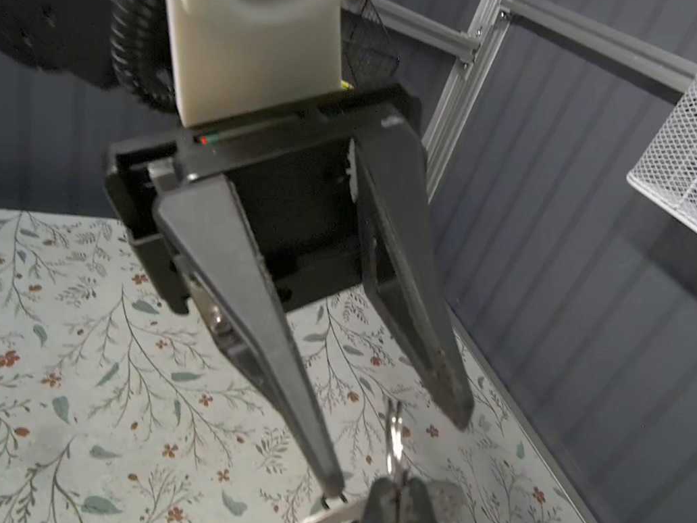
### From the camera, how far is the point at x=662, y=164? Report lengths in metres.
The camera is 0.397 m from the point at x=662, y=164.

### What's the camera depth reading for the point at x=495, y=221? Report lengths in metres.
It's about 0.751 m away.

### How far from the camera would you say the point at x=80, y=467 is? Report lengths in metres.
Around 0.425 m.

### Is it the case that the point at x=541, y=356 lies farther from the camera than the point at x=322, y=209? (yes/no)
Yes.

